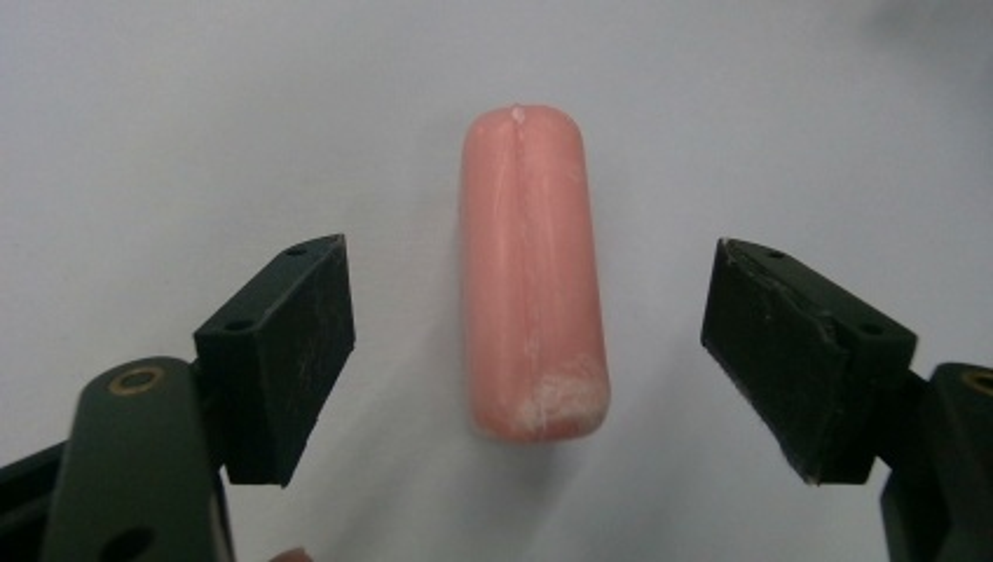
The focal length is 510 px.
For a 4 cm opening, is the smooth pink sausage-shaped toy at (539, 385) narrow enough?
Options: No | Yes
Yes
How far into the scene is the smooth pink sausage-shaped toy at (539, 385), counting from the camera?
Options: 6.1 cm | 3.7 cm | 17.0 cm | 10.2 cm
10.2 cm
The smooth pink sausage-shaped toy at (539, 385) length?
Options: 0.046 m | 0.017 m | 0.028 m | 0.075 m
0.075 m
